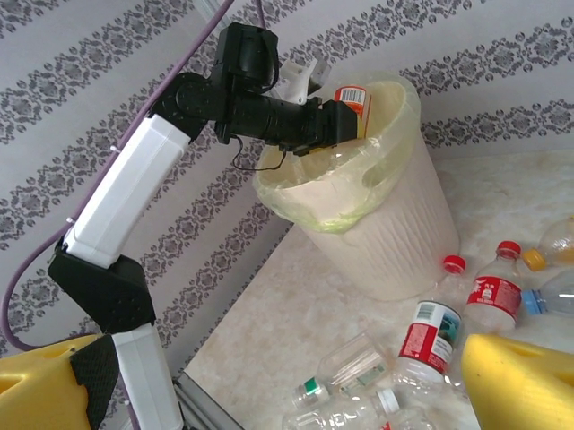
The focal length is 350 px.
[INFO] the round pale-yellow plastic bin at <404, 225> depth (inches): 20.1
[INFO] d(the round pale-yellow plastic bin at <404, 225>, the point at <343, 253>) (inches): 4.1
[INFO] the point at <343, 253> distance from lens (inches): 21.9
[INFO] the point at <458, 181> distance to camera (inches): 29.3
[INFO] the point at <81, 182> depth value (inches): 28.5
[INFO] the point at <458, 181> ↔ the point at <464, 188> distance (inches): 1.1
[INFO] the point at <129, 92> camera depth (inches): 30.4
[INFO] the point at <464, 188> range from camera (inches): 28.3
